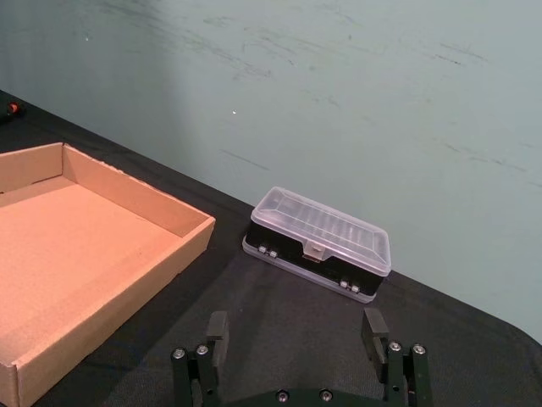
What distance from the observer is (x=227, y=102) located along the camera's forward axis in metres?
0.705

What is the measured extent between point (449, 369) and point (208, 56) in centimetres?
66.3

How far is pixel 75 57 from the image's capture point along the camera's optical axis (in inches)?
31.20

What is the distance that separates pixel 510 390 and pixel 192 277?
0.329m

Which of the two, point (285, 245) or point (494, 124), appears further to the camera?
point (494, 124)

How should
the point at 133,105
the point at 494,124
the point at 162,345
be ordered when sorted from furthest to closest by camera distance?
the point at 133,105, the point at 494,124, the point at 162,345

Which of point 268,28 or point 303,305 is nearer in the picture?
point 303,305

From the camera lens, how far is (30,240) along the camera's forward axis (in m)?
0.288

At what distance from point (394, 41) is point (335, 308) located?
469 mm

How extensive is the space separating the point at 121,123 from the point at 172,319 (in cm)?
68.4

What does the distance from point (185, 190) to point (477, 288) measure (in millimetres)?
600

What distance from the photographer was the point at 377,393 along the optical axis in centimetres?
27.0

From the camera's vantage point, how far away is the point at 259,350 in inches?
10.68

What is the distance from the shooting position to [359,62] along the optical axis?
1.954ft

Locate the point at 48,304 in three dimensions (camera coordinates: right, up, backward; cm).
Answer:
(-16.1, -7.3, -24.0)

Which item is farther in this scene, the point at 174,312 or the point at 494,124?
the point at 494,124

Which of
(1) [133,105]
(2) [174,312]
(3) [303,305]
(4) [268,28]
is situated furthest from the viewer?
(1) [133,105]

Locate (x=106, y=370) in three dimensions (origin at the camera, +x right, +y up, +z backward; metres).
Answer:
(-0.107, -0.108, -0.215)

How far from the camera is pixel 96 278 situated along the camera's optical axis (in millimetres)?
275

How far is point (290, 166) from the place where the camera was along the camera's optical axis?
0.709 m

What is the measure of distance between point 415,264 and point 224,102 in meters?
0.525

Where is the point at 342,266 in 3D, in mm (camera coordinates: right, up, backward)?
(77, -66, -356)

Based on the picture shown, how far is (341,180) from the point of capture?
0.682m
